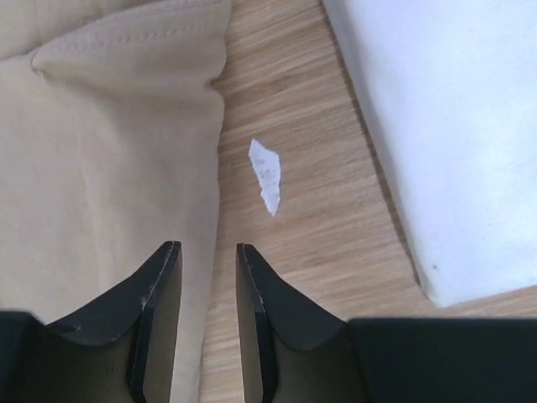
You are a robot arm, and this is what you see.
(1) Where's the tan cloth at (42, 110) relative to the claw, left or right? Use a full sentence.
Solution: To reach the tan cloth at (42, 110), the hand has to go left.
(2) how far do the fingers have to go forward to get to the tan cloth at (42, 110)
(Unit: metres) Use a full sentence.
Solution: Along the gripper's pointing direction, the tan cloth at (42, 110) lies ahead of the fingertips by 0.048 metres.
